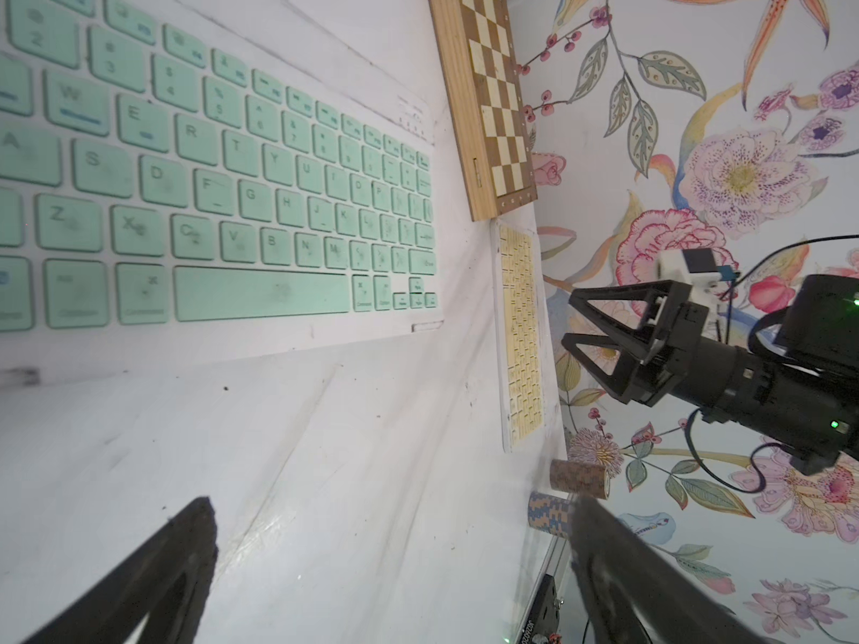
> Need to align with the mint keyboard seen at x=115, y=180: what's my horizontal and vertical correction in mm? Leave out the unit. Use signs: + is left and down.
(87, -72)
> sideways + vertical offset from gripper axis to the chessboard seen at x=472, y=23
[mm] Leave out the unit. Count left and down as positive.
(-69, -160)
> For the next grasp on the mint green keypad seen at x=68, y=220, shift left or shift right?
left
> wrist camera vertical offset from the gripper's centerline to the mint green keypad seen at x=68, y=220
[mm] Leave out the unit. Positive means down.
-64
